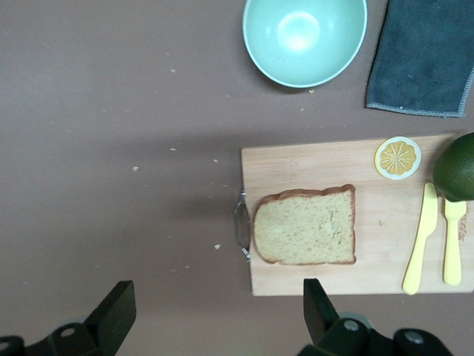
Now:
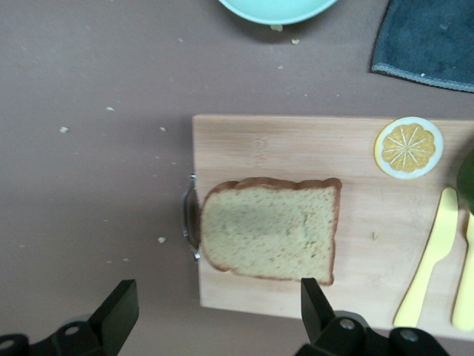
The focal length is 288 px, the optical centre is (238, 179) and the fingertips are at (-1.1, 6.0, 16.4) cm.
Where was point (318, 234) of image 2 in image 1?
[342, 226]
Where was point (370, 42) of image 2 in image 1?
[363, 88]
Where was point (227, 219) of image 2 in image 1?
[274, 223]
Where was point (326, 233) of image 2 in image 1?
[347, 224]
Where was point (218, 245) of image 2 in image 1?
[267, 244]
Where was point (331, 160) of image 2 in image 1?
[345, 171]
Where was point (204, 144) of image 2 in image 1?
[250, 169]
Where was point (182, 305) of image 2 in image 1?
[237, 297]
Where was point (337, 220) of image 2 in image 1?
[354, 214]
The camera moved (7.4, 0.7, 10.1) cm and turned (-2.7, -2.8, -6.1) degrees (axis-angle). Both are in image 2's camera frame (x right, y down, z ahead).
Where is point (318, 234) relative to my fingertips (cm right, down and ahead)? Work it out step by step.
In image 1: (342, 226)
Lens distortion: small
With the camera's turn undone = (342, 226) rotated by (2.7, 2.8, 6.1) degrees = (352, 225)
Parallax in x = 352 - 318 = 34 px
Pixels from centre = 352 - 238 = 114 px
Depth = (focal length * move right - pixels from centre * move ahead) / parallax = (288 * 7.4 - 114 * 10.1) / 34 = (2131.2 - 1151.4) / 34 = 979.8 / 34 = 28.8 cm
Right of the camera = (x - centre x) * depth / focal length = (318 - 238) * 28.8 / 288 = 8.0 cm
Down from the camera = (y - centre y) * depth / focal length = (234 - 179) * 28.8 / 288 = 5.5 cm
Offset = (right, down, depth) - fingertips = (8.0, 5.5, 28.8) - (-1.1, 6.0, 16.4) = (9.1, -0.5, 12.4) cm
Between the fingers? no
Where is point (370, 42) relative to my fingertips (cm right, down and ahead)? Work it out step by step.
In image 1: (363, 88)
Lens distortion: small
With the camera's turn undone = (363, 88) rotated by (2.7, 2.8, 6.1) degrees = (392, 86)
Parallax in y = 86 - 42 = 44 px
Pixels from centre = 86 - 179 = -93 px
Depth = (focal length * move down - pixels from centre * move ahead) / parallax = (288 * 0.7 - (-93) * 10.1) / 44 = (201.6 - (-939.3)) / 44 = 1140.9 / 44 = 25.9 cm
Right of the camera ~ 12.0 cm
Down from the camera ~ -12.4 cm
Offset = (right, down, depth) - fingertips = (12.0, -12.4, 25.9) - (-1.1, 6.0, 16.4) = (13.1, -18.4, 9.5) cm
Between the fingers? no
